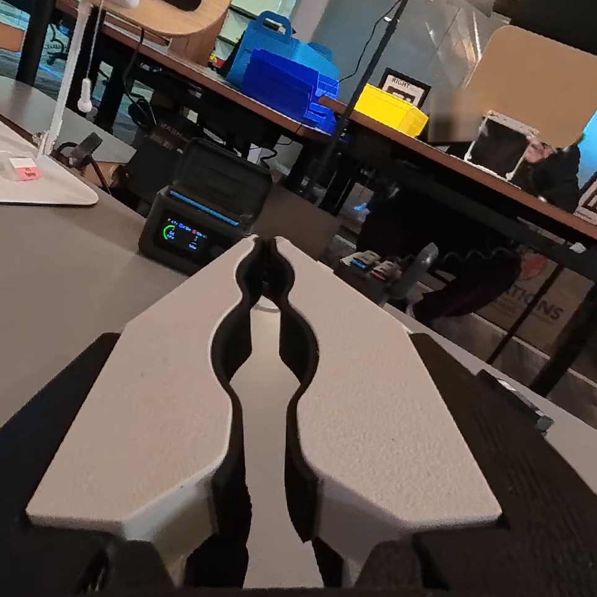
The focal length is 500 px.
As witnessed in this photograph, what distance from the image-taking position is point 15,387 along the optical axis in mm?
204

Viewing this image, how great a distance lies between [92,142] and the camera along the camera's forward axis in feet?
1.646

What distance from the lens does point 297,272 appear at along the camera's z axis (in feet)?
0.382

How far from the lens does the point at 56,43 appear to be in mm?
2872

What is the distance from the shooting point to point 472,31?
345.9cm

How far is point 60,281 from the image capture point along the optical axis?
288mm

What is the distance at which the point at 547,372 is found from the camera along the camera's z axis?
6.112 ft

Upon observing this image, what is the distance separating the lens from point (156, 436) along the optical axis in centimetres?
7.5
